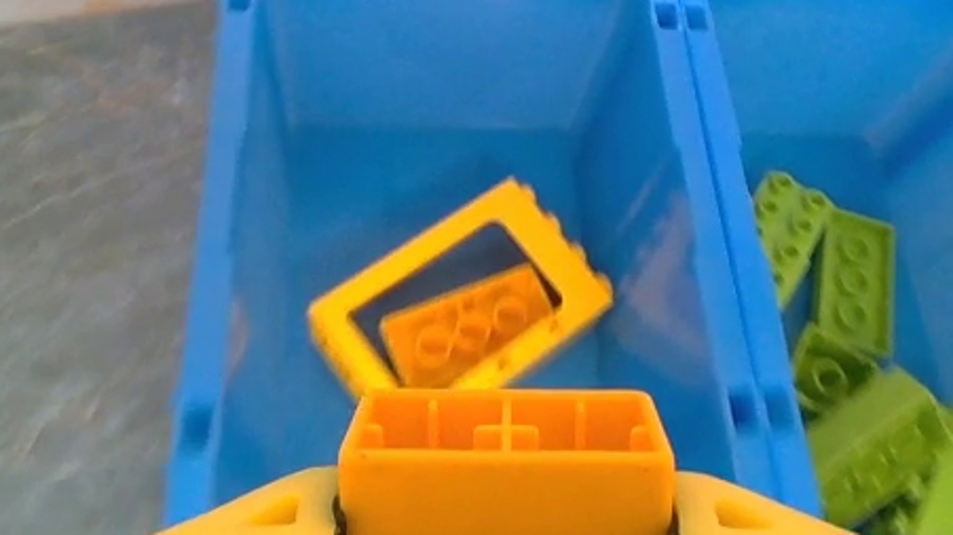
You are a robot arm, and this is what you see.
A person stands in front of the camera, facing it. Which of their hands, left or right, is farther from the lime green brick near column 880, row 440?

Right

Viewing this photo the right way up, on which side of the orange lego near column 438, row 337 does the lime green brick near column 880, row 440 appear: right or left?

Right

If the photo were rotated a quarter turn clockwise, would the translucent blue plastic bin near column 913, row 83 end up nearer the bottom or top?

Bottom

